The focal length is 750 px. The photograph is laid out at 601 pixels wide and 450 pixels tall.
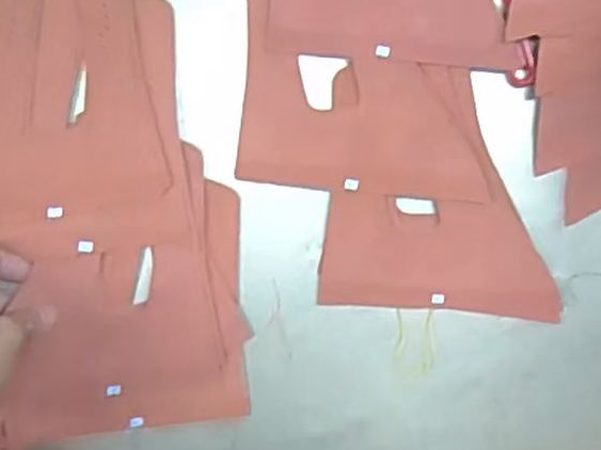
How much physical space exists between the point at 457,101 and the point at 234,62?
0.144m

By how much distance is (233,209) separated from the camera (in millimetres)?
484

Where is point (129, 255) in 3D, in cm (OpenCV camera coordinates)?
(-10.5, 1.9, 48.2)

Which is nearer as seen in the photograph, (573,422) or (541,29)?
(541,29)

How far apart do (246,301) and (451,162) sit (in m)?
0.160

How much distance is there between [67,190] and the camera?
470mm

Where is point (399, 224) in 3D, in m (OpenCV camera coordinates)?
(0.066, 0.000, 0.489)

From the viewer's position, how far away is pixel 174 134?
474 millimetres

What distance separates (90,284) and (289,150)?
0.148m

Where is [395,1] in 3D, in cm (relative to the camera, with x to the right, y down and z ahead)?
(6.1, -14.1, 47.2)

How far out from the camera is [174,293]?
487 mm

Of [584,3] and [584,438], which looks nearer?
[584,3]

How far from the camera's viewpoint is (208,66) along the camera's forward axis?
47.7 cm

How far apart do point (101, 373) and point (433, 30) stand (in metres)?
0.301

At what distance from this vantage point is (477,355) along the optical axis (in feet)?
1.647

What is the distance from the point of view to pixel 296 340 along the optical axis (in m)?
0.497

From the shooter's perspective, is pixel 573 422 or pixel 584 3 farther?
pixel 573 422

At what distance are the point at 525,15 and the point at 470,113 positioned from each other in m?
0.070

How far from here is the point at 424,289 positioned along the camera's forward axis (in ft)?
1.620

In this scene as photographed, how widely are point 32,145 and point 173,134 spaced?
8.2 cm

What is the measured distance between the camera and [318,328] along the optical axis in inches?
19.55
